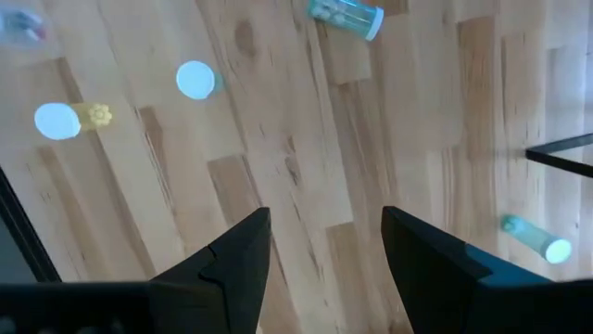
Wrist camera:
Measured sideways from the fingers, the position of the white round cap at pixel (196, 80) is 89 mm to the left.
In the tool frame, the up-or-down offset from the tool line to the white round cap at pixel (196, 80) is 39 mm up.
Projected onto the approach axis, the distance from the fingertips to the white round cap at pixel (196, 80) comes to 130 mm.
